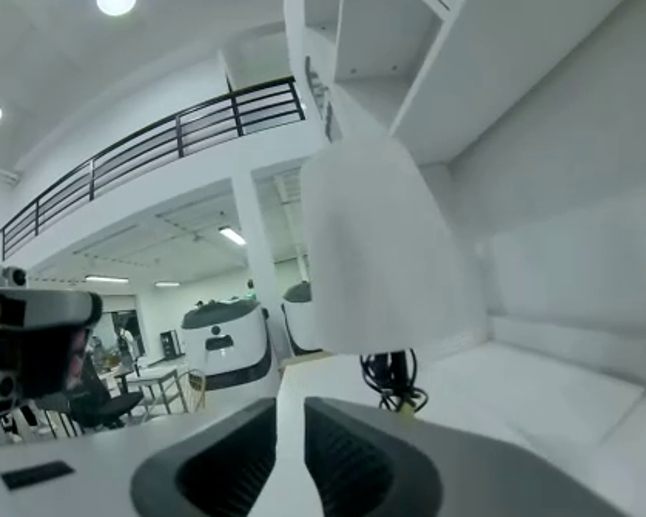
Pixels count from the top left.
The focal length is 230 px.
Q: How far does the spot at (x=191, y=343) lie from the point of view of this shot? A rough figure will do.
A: 116 centimeters.
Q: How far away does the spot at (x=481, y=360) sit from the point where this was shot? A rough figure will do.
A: 46 centimeters.
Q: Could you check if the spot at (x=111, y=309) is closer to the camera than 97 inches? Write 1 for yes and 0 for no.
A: 0
